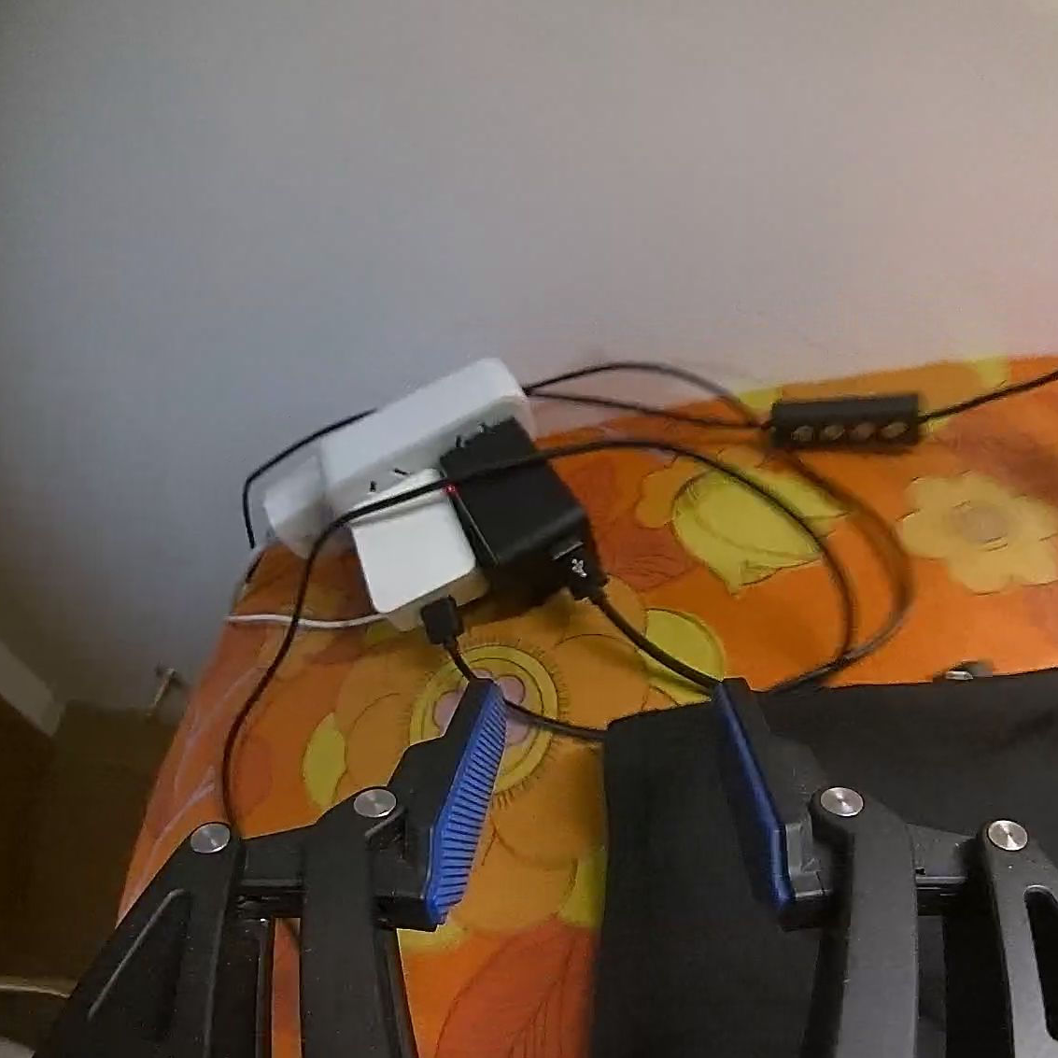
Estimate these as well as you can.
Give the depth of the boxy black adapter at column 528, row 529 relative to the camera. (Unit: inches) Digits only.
8.0

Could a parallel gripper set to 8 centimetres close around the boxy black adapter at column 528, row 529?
yes

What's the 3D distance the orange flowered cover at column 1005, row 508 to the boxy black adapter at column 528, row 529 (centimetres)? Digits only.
18.6

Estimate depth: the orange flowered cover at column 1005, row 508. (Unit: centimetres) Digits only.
18.8

